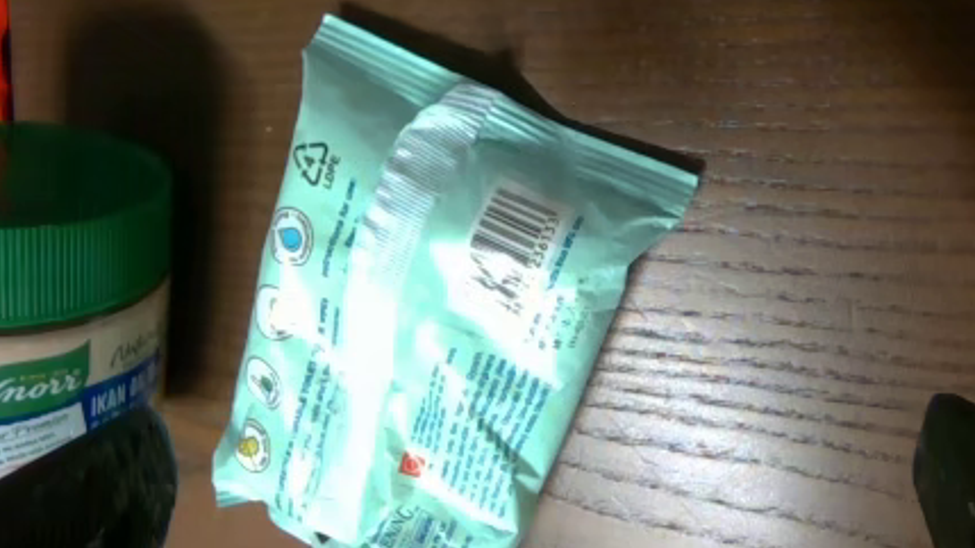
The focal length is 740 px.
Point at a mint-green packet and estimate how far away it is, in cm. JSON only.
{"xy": [464, 223], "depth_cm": 14.3}
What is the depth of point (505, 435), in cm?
15.2
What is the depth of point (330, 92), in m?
0.154
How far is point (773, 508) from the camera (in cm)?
15.3
